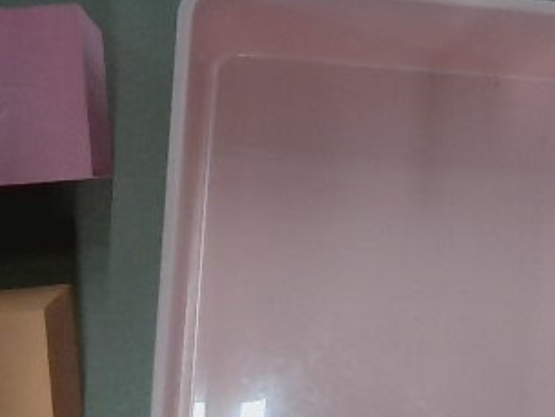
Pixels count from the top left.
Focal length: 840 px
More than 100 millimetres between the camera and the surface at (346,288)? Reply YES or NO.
YES
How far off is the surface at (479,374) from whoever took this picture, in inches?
14.3 inches
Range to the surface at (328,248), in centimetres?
35.4 centimetres
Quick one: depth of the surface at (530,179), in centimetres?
35.9 centimetres
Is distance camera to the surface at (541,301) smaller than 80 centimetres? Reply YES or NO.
YES
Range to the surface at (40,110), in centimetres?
28.8 centimetres
